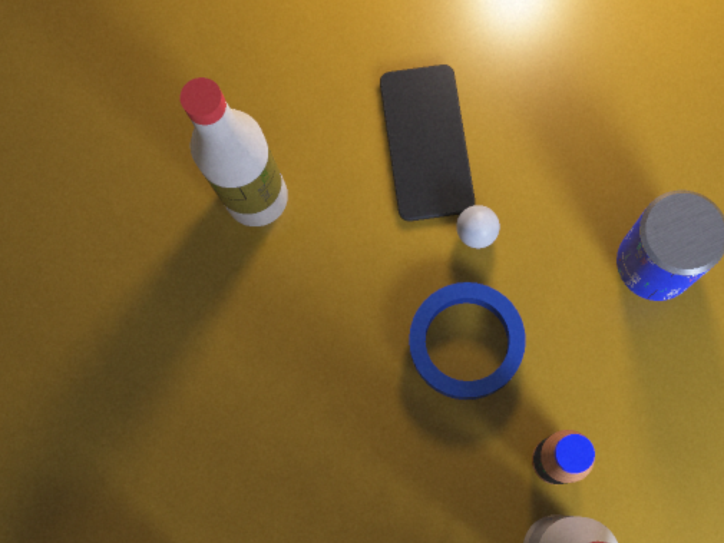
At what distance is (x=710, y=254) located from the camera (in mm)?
781

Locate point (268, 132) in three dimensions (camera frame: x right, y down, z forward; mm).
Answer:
(-90, -135, 949)

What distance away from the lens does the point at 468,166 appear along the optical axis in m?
0.919

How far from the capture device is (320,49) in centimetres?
96.7

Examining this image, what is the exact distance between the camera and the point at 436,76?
943 millimetres

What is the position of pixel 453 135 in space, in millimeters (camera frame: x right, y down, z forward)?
(88, -131, 928)

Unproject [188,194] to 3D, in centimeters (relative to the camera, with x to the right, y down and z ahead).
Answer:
(-16.5, -7.4, 94.0)

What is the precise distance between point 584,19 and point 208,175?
1.368ft

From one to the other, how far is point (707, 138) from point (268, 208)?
42.5 cm

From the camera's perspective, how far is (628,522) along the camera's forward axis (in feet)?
2.756

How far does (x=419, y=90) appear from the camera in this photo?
37.03 inches

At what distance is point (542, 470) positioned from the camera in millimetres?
800

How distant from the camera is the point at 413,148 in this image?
92.7cm

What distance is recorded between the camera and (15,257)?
93.6 cm
